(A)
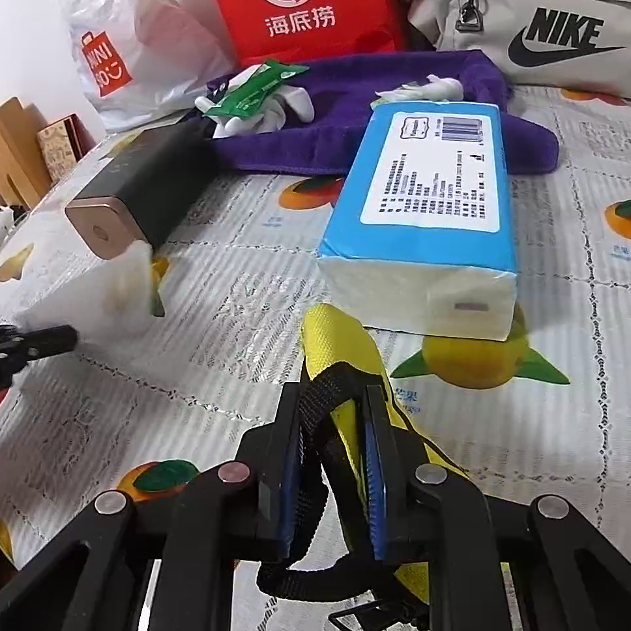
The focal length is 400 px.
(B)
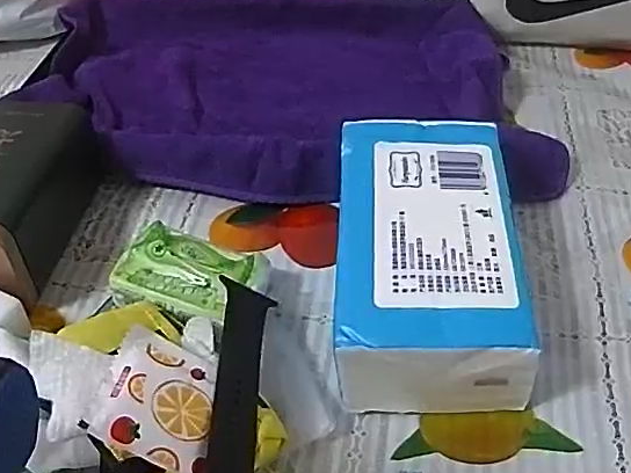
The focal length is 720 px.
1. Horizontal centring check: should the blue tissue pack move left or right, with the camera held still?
left
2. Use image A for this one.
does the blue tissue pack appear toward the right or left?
right
